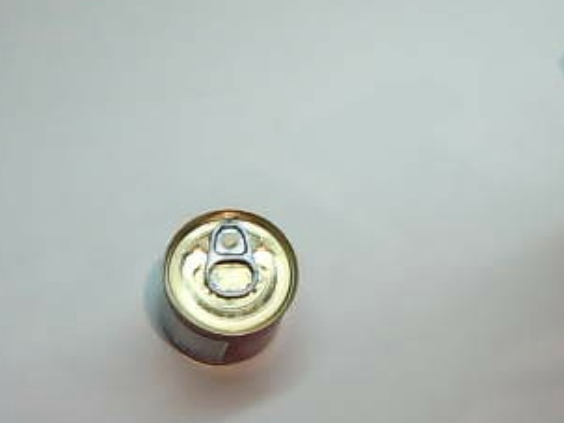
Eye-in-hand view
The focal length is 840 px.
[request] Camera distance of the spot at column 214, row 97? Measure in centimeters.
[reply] 42.7 centimetres from the camera.
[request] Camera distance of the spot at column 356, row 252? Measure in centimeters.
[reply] 40.0 centimetres from the camera.
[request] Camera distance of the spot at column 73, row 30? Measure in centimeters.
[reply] 43.2 centimetres from the camera.
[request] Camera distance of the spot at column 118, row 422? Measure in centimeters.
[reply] 35.0 centimetres from the camera.
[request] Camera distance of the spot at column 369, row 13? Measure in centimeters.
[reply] 47.1 centimetres from the camera.
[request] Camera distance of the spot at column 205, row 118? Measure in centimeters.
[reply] 42.1 centimetres from the camera.
